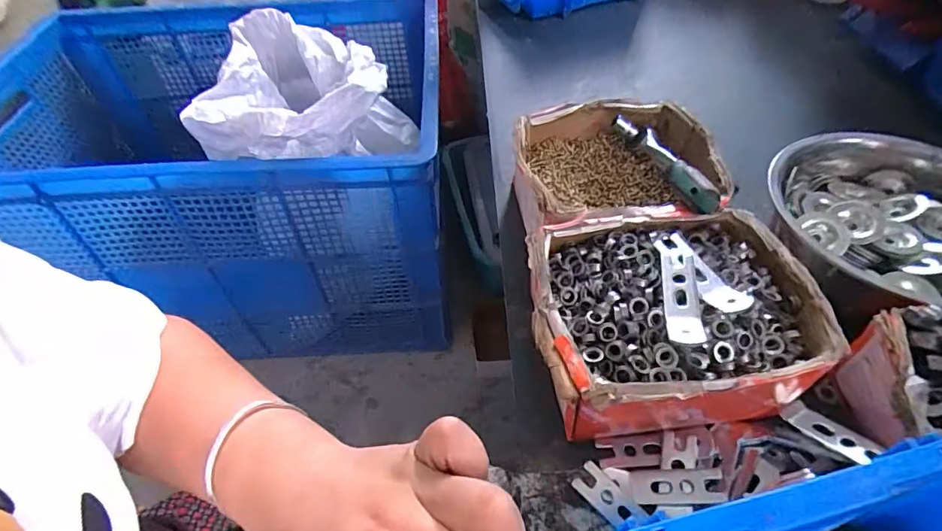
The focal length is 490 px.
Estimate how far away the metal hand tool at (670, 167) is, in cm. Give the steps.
Edge pixels: (617, 114), (718, 210)
Actual size across the view ~ 11.6 cm
Size in pixels = sqrt((718 - 617)**2 + (210 - 114)**2) = 139 px
Distance from the camera = focal length * actual size / size in pixels = 490 * 11.6 / 139 = 40.9 cm
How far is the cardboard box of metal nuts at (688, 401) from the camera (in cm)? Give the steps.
Edge pixels: (532, 331), (842, 331)
Actual size across the view ~ 21.1 cm
Size in pixels = 842 - 532 = 310 px
Distance from the camera = focal length * actual size / size in pixels = 490 * 21.1 / 310 = 33.4 cm
